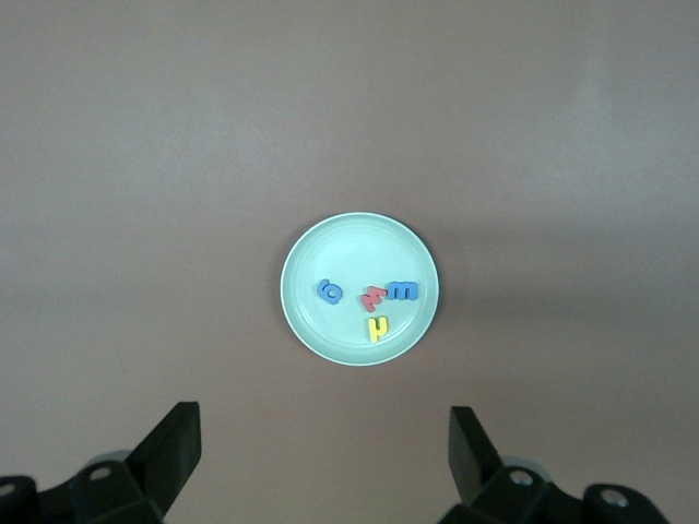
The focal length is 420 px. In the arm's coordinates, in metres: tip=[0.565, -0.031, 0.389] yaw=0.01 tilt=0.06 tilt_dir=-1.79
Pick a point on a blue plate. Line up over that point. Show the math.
Blue plate: at (353, 251)
Going straight down, the gripper lands at: (349, 269)
Gap right in the image ≈ 0.005 m
Gap up in the image ≈ 0.024 m
Image right, in the arm's axes = (cos(yaw), sin(yaw)) = (cos(0.01), sin(0.01)) = (1.000, 0.010)
Image up, in the arm's axes = (-sin(yaw), cos(yaw)) = (-0.010, 1.000)
Move = gap right × image right + gap up × image up = 0.005 × (1.000, 0.010) + 0.024 × (-0.010, 1.000) = (0.005, 0.024) m
Target = tip + move = (0.565, -0.031) + (0.005, 0.024) = (0.570, -0.007) m
Distance to move = √(0.005² + 0.024²) = 0.025 m
Lined up before the move (within 0.02 m)? 0.025 ≥ 0.02, so no
